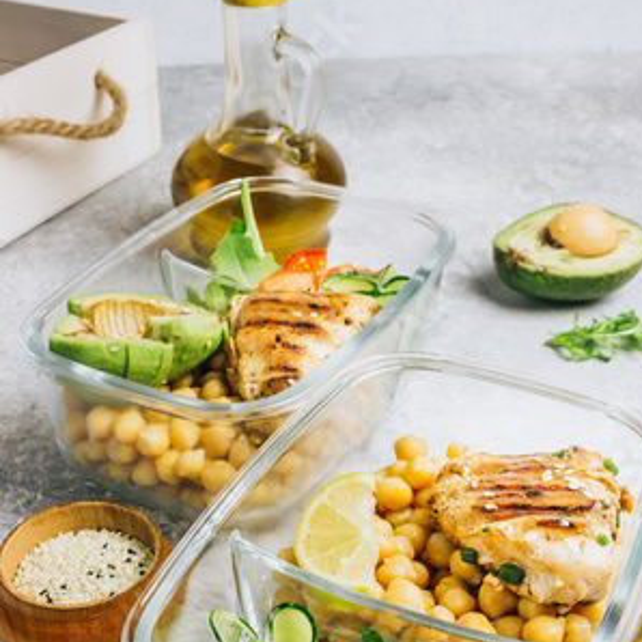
Is the grilled chicken breast at (537, 520) small enough across to fit a 10 cm opening? Answer: yes
Camera-to-olive oil bottle at (259, 102) range? Answer: 96.2 cm
Which is more close to camera, the glass meal prep container at (261, 578) or the green herb sprig at (617, 339)? Answer: the glass meal prep container
What's the distance between the green herb sprig at (617, 339) and the grilled chicken breast at (537, 520)? Answer: 26.4 cm
